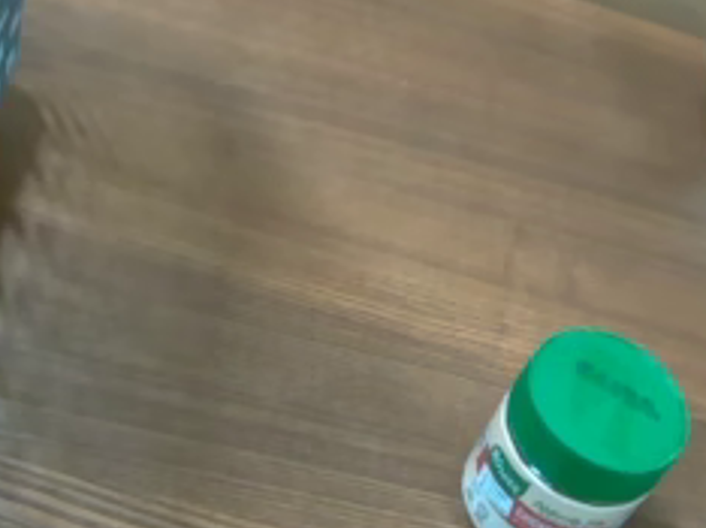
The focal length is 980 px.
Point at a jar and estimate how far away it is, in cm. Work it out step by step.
Location: (583, 438)
Opposite edges: (503, 401), (638, 502)
Size in pixels = √((638 - 503)² + (502 - 401)²) = 169 px
Real size ≈ 6.2 cm
Depth = focal length · real size / size in pixels = 980 · 6.2 / 169 = 36.0 cm
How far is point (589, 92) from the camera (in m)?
0.67
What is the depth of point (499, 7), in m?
0.71
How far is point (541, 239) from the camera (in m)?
0.55
